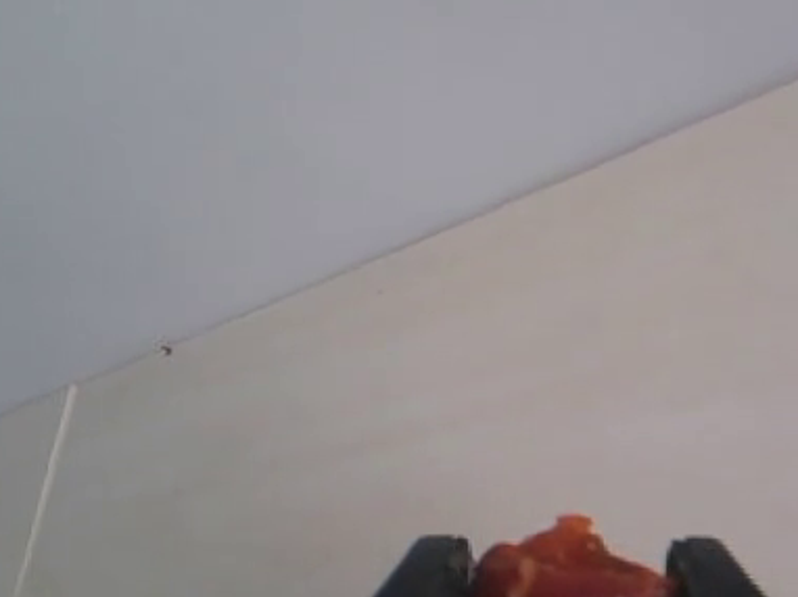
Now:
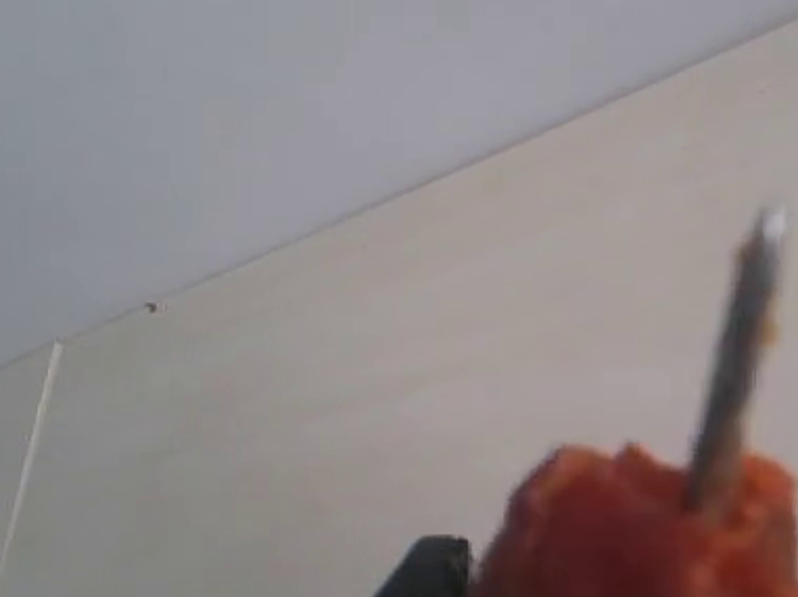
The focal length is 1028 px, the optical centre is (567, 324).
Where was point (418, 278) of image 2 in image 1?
[431, 325]
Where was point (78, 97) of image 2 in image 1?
[99, 148]
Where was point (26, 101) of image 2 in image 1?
[48, 152]
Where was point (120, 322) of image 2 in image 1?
[134, 365]
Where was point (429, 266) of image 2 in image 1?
[441, 313]
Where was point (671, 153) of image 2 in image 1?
[681, 205]
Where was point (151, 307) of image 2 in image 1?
[166, 351]
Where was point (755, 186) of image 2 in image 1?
[764, 239]
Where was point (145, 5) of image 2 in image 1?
[167, 61]
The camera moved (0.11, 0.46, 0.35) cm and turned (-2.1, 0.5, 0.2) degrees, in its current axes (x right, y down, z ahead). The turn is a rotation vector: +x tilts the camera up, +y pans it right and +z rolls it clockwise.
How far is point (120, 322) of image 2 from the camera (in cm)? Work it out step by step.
Same point in image 1: (134, 365)
Lens distortion: small
Without the rotation = (134, 365) rotated by (2.1, -0.5, -0.2) degrees = (124, 329)
Parallax in y = 329 − 322 = 7 px, too small to triangulate
Depth by eye ≈ 66.0 cm
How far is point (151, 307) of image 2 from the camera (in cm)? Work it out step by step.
Same point in image 1: (166, 351)
Lens distortion: small
Without the rotation = (166, 351) rotated by (2.1, -0.5, -0.2) degrees = (156, 315)
Parallax in y = 315 − 307 = 8 px, too small to triangulate
Depth by eye ≈ 63.8 cm
